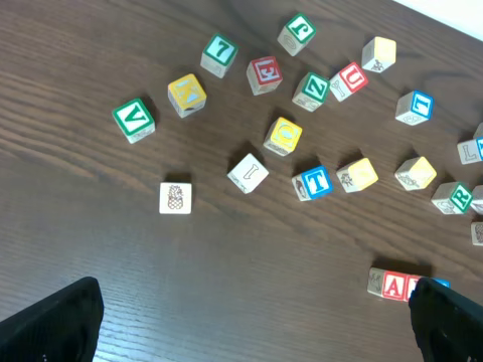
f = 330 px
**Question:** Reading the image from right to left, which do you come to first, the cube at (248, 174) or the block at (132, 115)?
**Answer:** the cube

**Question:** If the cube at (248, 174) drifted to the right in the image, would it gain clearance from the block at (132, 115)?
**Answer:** yes

